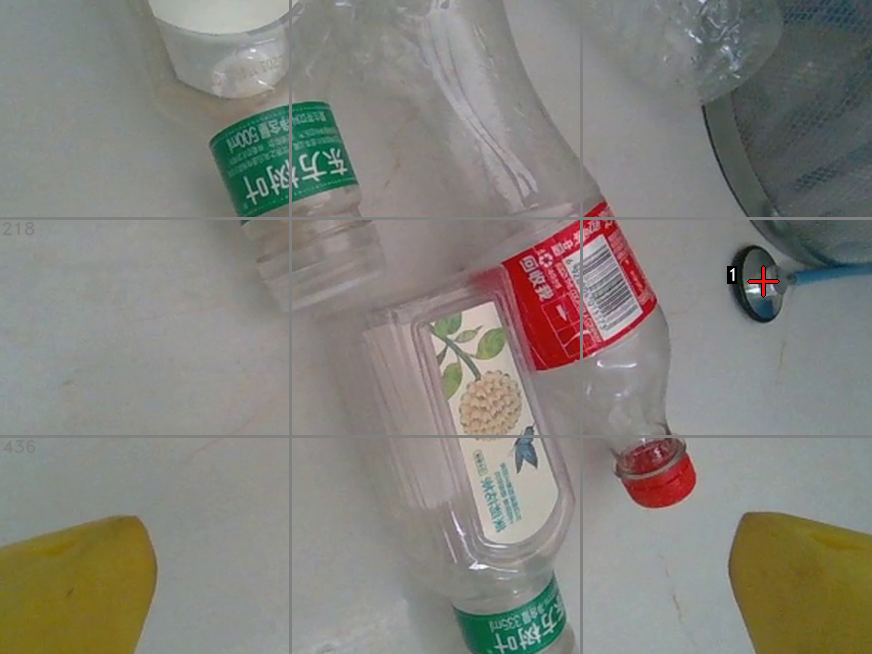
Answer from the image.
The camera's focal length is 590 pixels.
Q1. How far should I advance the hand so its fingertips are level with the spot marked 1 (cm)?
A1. 25.1

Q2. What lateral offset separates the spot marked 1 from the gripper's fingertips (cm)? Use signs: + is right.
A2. 19.1

